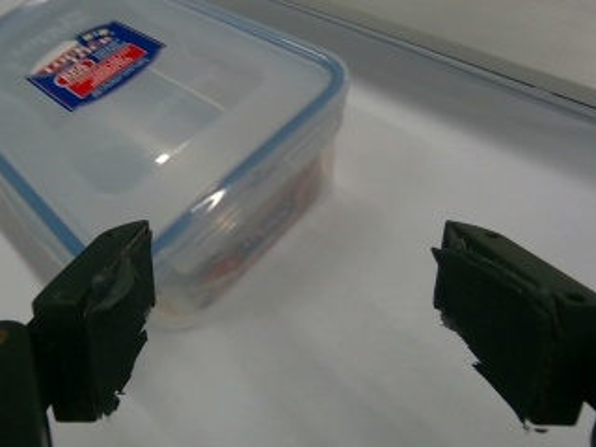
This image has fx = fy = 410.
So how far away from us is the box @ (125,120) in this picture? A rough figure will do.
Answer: 16 centimeters
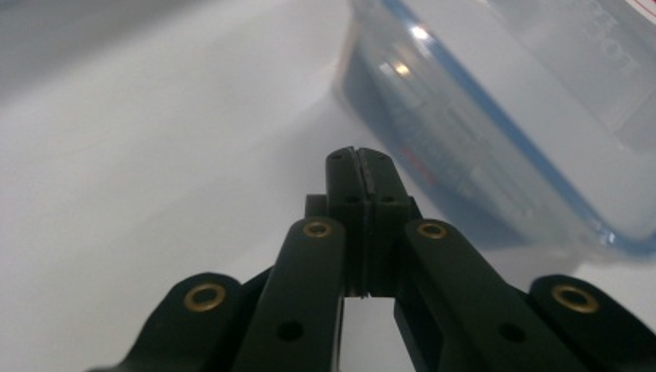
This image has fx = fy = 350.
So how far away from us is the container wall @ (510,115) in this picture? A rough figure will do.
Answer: 17 centimeters
